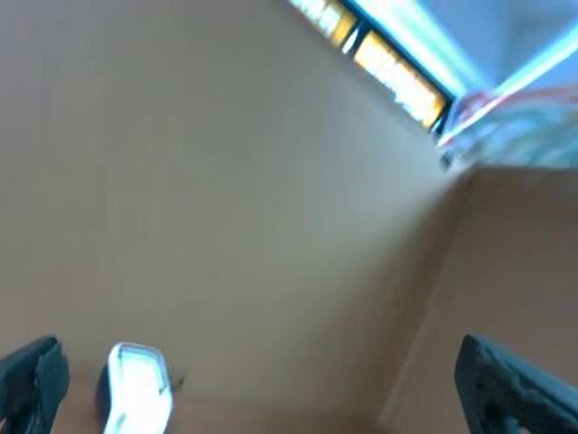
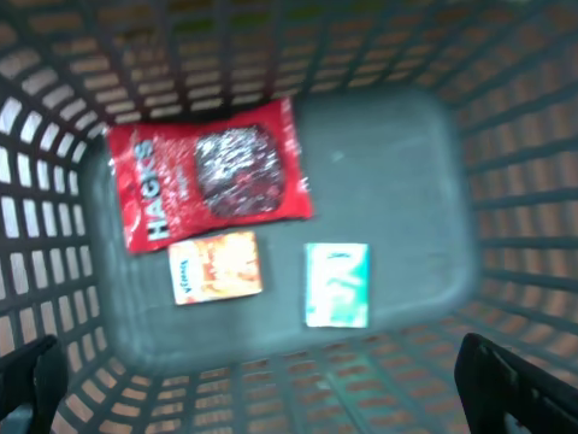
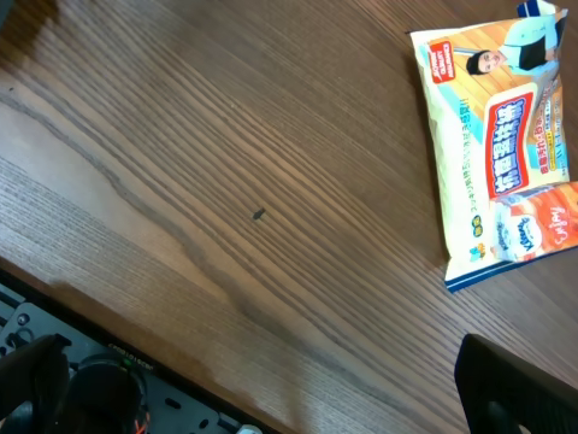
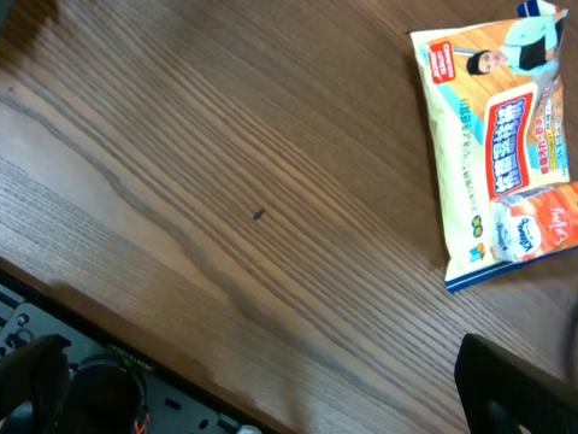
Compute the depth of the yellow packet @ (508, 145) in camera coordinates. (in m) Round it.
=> 0.33
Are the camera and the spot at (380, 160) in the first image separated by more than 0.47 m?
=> yes
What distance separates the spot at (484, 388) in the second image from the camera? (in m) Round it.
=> 0.09
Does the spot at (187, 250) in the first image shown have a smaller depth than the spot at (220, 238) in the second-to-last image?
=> no
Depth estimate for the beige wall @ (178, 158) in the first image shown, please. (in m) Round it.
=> 0.63
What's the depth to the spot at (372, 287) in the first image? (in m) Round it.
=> 0.99
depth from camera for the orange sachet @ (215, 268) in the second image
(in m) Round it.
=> 0.34
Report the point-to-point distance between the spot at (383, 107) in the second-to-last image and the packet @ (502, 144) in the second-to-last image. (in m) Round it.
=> 0.10
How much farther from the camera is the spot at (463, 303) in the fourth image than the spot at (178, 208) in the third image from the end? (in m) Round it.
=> 0.06
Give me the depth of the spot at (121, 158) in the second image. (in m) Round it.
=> 0.33
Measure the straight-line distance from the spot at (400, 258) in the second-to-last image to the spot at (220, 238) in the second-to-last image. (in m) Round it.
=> 0.17
